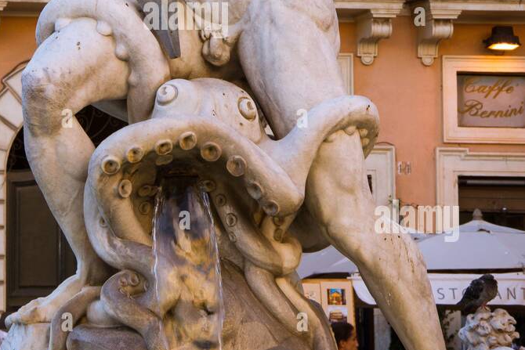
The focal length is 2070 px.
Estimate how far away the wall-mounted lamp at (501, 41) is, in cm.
2068.8
